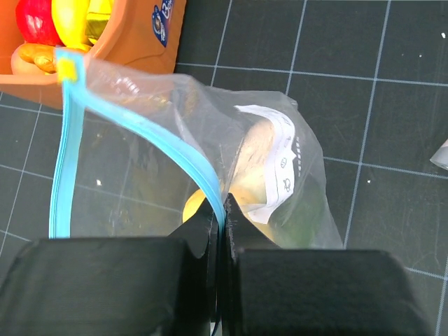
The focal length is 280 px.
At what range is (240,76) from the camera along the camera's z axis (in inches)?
15.21

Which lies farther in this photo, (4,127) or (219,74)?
(4,127)

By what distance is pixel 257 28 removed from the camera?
38.9 centimetres

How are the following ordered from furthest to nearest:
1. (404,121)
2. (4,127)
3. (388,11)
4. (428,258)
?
(4,127) > (388,11) > (404,121) > (428,258)

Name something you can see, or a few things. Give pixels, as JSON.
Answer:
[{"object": "zipper", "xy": [58, 168]}]

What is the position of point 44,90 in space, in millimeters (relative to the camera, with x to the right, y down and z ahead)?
(-198, -84, 297)

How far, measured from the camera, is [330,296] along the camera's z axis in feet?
0.099

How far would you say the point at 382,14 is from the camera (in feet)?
1.134

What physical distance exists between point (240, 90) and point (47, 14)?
0.290 m

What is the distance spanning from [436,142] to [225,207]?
0.313 metres

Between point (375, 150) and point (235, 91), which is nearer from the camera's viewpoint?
point (375, 150)

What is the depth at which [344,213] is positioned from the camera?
32.7 centimetres

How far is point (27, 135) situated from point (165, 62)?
1.009 feet

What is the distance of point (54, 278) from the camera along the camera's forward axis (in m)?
0.031

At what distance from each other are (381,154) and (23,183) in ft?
1.823

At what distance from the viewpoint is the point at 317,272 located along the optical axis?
0.105ft

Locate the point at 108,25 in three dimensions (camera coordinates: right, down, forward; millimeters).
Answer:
(-105, -129, 246)

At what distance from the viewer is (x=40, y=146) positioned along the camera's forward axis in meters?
0.469
